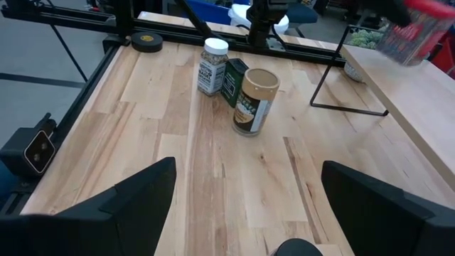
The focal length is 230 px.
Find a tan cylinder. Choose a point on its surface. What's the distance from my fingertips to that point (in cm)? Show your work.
Where the fingertips would meet: pixel (250, 168), depth ≈ 10.9 cm
Tan cylinder: pixel (261, 81), depth ≈ 37.0 cm
Ahead = object depth − fingertip depth = 37.0 − 10.9 = 26.1 cm
Right of the fingertips ≈ 4.3 cm
Down from the fingertips ≈ -9.5 cm
Distance = √(ahead² + right² + down²) = √(26.1² + 4.3² + (-9.5)²) = 28.1 cm
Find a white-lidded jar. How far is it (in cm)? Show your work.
Position in the image: (214, 55)
Edge pixels: (205, 94), (218, 38)
Size in pixels = √((218 − 205)² + (94 − 38)²) = 57 px
True size ≈ 11.3 cm
Distance = focal length × true size ÷ size in pixels = 230 × 11.3 ÷ 57 = 45.6 cm
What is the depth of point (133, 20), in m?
0.604
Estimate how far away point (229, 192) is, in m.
0.338
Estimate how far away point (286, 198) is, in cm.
34.8
